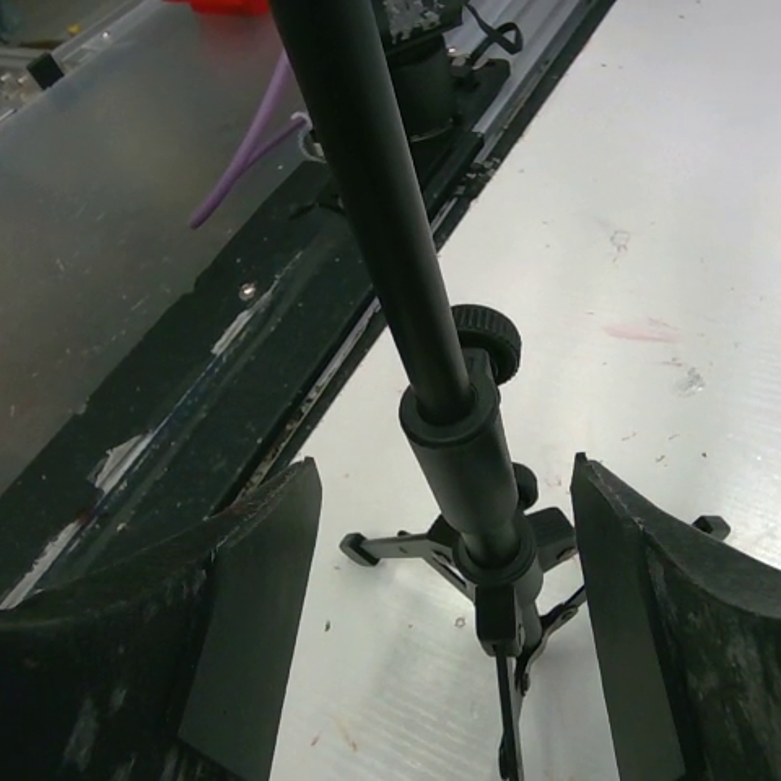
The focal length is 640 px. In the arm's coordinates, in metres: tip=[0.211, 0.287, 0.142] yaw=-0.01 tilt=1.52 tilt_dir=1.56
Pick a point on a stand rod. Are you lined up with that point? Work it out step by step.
Stand rod: at (329, 36)
Going straight down, the gripper lands at: (443, 478)
Gap right in the image ≈ 0.007 m, after correcting for the viewing angle (in raw pixels, the point is left of the landing spot)
Gap up in the image ≈ -0.003 m
Image right, in the arm's axes = (cos(yaw), sin(yaw)) = (cos(-0.01), sin(-0.01)) = (1.000, -0.010)
Image up, in the arm's axes = (-sin(yaw), cos(yaw)) = (0.010, 1.000)
Move = gap right × image right + gap up × image up = 0.007 × (1.000, -0.010) + (-0.003) × (0.010, 1.000) = (0.007, -0.003) m
Goal = tip + move = (0.211, 0.287) + (0.007, -0.003) = (0.218, 0.284) m
Distance to move = √(0.007² + (-0.003)²) = 0.008 m
Lined up (within 0.02 m)? 0.008 < 0.02, so yes
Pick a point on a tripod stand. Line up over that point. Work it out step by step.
Tripod stand: at (492, 549)
Going straight down, the gripper lands at: (443, 478)
Gap right in the image ≈ 0.009 m
Gap up in the image ≈ -0.012 m
Image right, in the arm's axes = (cos(yaw), sin(yaw)) = (cos(-0.01), sin(-0.01)) = (1.000, -0.010)
Image up, in the arm's axes = (-sin(yaw), cos(yaw)) = (0.010, 1.000)
Move = gap right × image right + gap up × image up = 0.009 × (1.000, -0.010) + (-0.012) × (0.010, 1.000) = (0.009, -0.012) m
Goal = tip + move = (0.211, 0.287) + (0.009, -0.012) = (0.220, 0.275) m
Distance to move = √(0.009² + (-0.012)²) = 0.015 m
Already lined up (within 0.02 m)? 0.015 < 0.02, so yes
